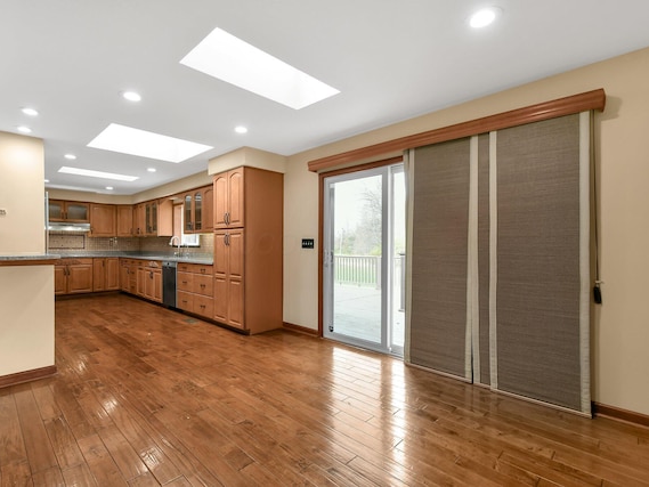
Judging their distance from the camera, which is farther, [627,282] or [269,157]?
[269,157]

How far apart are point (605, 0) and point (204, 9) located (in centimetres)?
215

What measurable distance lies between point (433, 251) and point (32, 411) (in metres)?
3.52

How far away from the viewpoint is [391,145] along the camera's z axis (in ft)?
11.0

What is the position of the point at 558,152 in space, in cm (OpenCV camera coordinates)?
(175, -69, 248)

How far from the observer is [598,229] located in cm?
239

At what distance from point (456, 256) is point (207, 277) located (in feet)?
12.1

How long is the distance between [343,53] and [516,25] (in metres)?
1.02

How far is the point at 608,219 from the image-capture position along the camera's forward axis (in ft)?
7.71

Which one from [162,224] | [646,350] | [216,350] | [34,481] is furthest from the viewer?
[162,224]

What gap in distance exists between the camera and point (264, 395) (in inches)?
100

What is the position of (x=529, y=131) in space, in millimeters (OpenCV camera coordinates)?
(1620, -887, 2601)

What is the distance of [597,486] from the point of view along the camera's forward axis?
165cm

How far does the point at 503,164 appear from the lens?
2.72m

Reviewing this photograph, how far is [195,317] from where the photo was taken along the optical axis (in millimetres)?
5234

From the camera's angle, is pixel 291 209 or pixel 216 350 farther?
pixel 291 209

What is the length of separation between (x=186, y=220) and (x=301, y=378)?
4.39 metres

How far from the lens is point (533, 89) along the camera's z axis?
2627 millimetres

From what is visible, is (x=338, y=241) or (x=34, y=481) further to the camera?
(x=338, y=241)

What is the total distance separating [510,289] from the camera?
266 centimetres

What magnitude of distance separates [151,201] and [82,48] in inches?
222

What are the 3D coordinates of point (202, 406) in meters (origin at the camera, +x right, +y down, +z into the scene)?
(-0.92, 1.23, 2.34)

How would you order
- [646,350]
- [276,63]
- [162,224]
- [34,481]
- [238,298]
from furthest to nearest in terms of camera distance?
[162,224] → [238,298] → [276,63] → [646,350] → [34,481]
